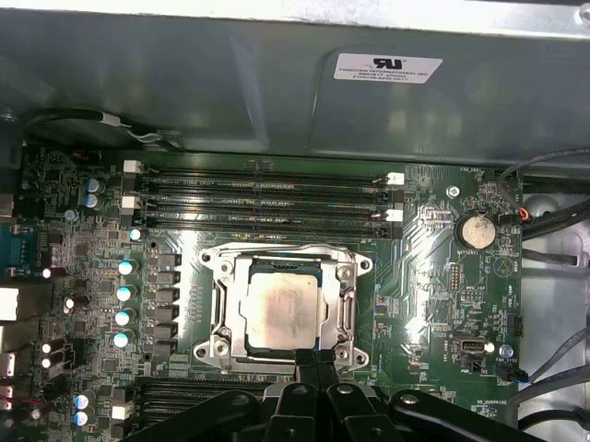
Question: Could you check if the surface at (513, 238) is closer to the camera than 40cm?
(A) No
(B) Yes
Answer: B

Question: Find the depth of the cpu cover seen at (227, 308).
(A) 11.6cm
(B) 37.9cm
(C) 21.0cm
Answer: C

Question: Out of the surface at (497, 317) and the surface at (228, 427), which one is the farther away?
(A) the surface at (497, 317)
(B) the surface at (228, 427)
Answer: A

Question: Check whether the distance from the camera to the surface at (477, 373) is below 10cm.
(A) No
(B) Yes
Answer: A

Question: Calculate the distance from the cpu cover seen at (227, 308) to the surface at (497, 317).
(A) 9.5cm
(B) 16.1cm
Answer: B

